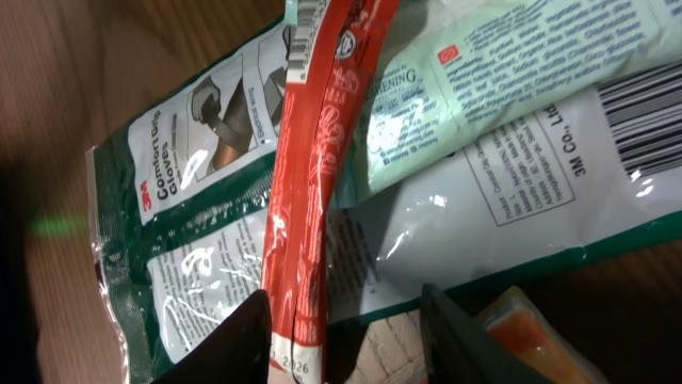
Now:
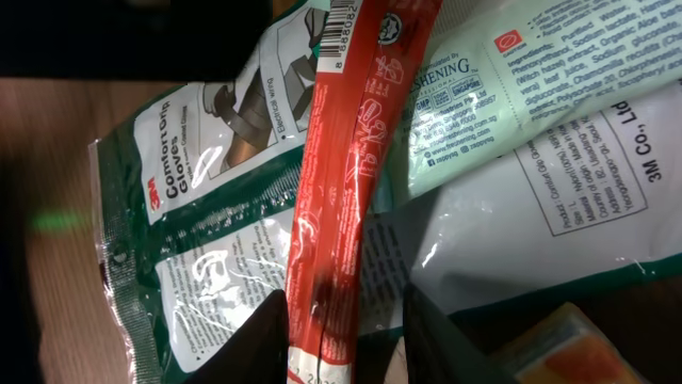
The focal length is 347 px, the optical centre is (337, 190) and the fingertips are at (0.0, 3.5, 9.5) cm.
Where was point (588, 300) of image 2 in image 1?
[532, 283]
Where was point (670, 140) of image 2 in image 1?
[591, 139]
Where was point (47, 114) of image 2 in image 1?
[45, 121]
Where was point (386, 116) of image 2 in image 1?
[344, 121]
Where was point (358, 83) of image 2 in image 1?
[319, 92]
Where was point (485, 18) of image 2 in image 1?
[430, 34]
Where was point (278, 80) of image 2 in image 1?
[258, 90]
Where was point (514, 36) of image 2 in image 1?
[453, 50]
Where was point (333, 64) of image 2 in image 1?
[298, 75]
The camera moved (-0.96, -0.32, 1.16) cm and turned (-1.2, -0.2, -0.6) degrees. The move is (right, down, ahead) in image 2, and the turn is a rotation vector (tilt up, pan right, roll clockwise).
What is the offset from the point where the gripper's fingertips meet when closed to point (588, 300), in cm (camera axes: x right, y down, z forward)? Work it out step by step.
In image 1: (532, 283)
Lens distortion: small
Corrected for the turn = (532, 283) rotated by (1.2, 0.2, 0.6) degrees = (532, 277)
Disparity in x = 532 - 588 = -56 px
Pixels from centre = 532 - 337 = 195 px
Depth = (focal length * move right - pixels from centre * move ahead) / disparity = (347 * (-0.96) - 195 * 1.16) / (-56) = (-333.12 - 226.2) / (-56) = -559.32 / (-56) = 10.0 cm
Right of the camera = (x - centre x) * depth / focal length = (588 - 337) * 10.0 / 347 = 7.2 cm
Down from the camera = (y - centre y) * depth / focal length = (300 - 190) * 10.0 / 347 = 3.2 cm
Offset = (right, down, depth) - fingertips = (7.2, 3.2, 10.0) - (0.0, 3.5, 9.5) = (7.2, -0.3, 0.5) cm
Would the fingertips close on that exact spot? no
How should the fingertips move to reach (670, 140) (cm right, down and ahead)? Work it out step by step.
In image 1: (591, 139)
Lens distortion: small
Corrected for the turn = (591, 139) rotated by (1.2, 0.2, 0.6) degrees = (594, 134)
Disparity in x = 594 - 670 = -76 px
Pixels from centre = 594 - 337 = 257 px
Depth = (focal length * move right - pixels from centre * move ahead) / disparity = (347 * (-0.96) - 257 * 1.16) / (-76) = (-333.12 - 298.12) / (-76) = -631.24 / (-76) = 8.3 cm
Right of the camera = (x - centre x) * depth / focal length = (670 - 337) * 8.3 / 347 = 8.0 cm
Down from the camera = (y - centre y) * depth / focal length = (140 - 190) * 8.3 / 347 = -1.2 cm
Offset = (right, down, depth) - fingertips = (8.0, -1.2, 8.3) - (0.0, 3.5, 9.5) = (8.0, -4.7, -1.2) cm
Would the fingertips close on that exact spot? no
